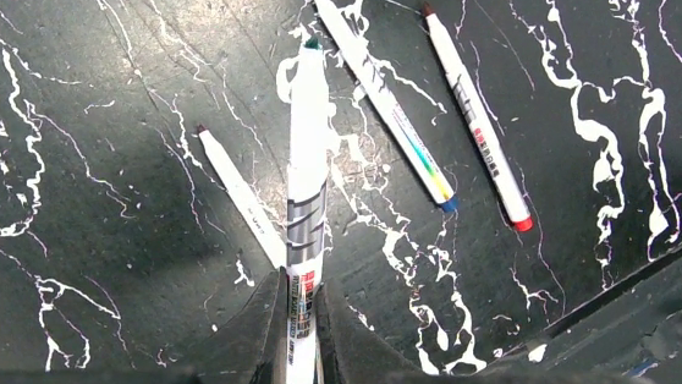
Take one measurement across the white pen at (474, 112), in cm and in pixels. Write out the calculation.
True size ~ 13.4 cm
Edges: (425, 3), (527, 230)
Size in pixels = sqrt((527 - 425)**2 + (230 - 3)**2) = 249 px
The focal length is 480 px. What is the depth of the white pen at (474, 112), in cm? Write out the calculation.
Distance = focal length * true size / size in pixels = 480 * 13.4 / 249 = 25.8 cm
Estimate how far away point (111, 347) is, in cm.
23.2
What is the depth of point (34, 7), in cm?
19.2
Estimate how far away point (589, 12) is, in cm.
25.8
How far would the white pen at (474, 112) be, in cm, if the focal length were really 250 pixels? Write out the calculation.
Distance = focal length * true size / size in pixels = 250 * 13.4 / 249 = 13.5 cm
